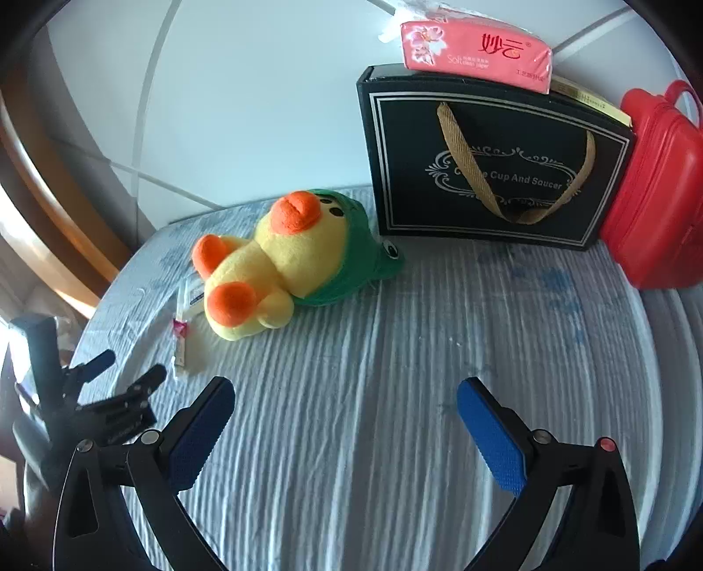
The depth of the spot at (x=517, y=388) is 196 mm.
The spot at (x=365, y=263) sits 243 mm from the camera.
By my estimate, the spot at (x=383, y=251) is 258 mm from the camera.
Measured from the camera, the spot at (x=436, y=497) is 161 mm away.
From the spot at (x=383, y=251) to the spot at (x=517, y=388) it is 183 mm.
The distance separating the spot at (x=436, y=497) and the spot at (x=365, y=263) is roughly 212 mm.
Compared with the spot at (x=494, y=393), the spot at (x=483, y=247) is farther from the lens by 83 mm.
